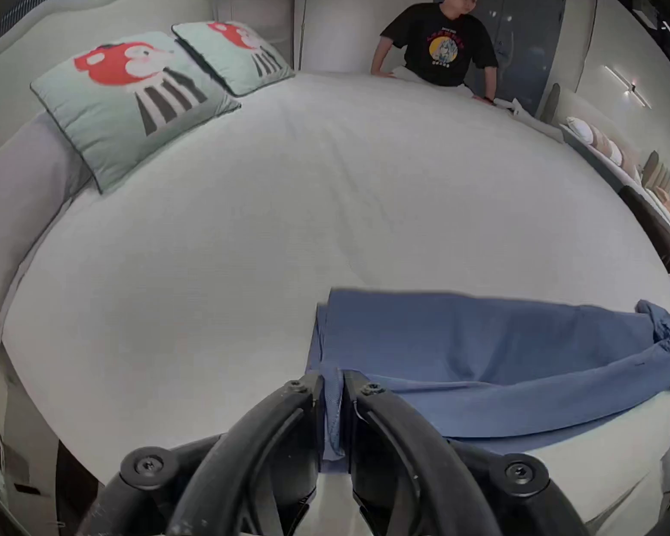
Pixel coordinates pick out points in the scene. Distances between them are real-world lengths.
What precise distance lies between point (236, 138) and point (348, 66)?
242.3cm

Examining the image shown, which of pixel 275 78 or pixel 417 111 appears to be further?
pixel 275 78

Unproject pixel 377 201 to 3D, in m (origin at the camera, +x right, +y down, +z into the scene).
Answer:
(0.048, -0.076, 0.270)

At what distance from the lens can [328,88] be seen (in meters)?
0.67

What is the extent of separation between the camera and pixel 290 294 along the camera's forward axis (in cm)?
19.3

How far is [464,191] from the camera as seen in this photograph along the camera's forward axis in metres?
0.30

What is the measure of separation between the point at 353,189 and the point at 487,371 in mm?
236

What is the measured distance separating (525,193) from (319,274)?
384mm

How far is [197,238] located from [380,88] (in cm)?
84.1

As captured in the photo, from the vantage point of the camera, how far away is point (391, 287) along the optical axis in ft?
0.65

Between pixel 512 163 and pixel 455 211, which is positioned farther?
pixel 512 163

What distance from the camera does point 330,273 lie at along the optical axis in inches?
8.13

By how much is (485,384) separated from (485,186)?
298mm

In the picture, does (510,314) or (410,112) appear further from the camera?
(410,112)

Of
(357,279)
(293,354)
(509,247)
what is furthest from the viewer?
(509,247)

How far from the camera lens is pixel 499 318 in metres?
0.17

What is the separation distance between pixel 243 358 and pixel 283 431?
0.11m

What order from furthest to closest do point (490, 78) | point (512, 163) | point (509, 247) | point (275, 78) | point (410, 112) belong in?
point (490, 78) > point (275, 78) > point (410, 112) > point (512, 163) > point (509, 247)

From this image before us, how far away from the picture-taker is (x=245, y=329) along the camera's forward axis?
6.81 inches

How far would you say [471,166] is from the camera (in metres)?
0.36

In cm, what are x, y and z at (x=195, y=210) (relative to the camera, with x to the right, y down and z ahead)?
(-16.5, -6.9, 25.5)

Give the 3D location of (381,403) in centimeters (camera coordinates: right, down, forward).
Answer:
(1.6, 4.7, 7.5)

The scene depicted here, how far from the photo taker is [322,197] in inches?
10.67
